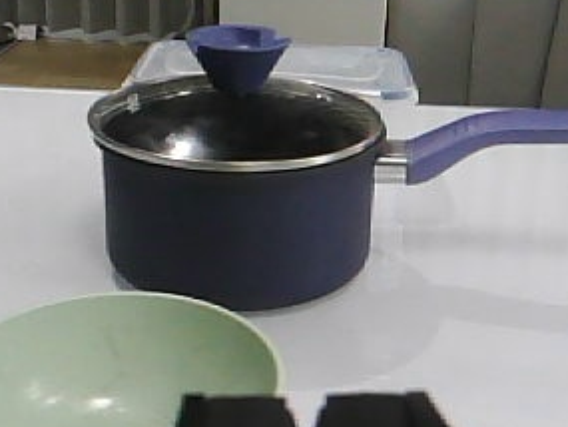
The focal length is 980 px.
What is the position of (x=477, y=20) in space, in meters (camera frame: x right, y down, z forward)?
(0.334, -0.332, 1.692)

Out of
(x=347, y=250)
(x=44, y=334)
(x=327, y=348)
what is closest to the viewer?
(x=44, y=334)

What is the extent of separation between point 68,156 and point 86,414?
353 mm

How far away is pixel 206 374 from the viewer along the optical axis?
0.439 metres

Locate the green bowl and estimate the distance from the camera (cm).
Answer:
(100, 412), 45.3 cm

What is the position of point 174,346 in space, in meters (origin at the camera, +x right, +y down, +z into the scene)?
(-0.050, 0.060, 0.446)

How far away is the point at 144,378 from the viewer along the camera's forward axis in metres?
0.452

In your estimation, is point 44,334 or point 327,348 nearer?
point 44,334

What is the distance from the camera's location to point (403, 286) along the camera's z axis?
58.5 cm

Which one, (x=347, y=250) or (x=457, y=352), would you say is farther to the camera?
(x=347, y=250)

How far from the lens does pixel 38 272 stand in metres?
0.590

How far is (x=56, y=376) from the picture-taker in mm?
450

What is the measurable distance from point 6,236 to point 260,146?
198 millimetres

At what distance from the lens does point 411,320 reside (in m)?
0.550

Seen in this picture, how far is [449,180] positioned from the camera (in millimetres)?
751

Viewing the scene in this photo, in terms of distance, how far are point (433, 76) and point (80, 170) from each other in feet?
3.460

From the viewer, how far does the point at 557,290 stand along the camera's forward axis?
58.9cm

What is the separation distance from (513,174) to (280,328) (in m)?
0.310
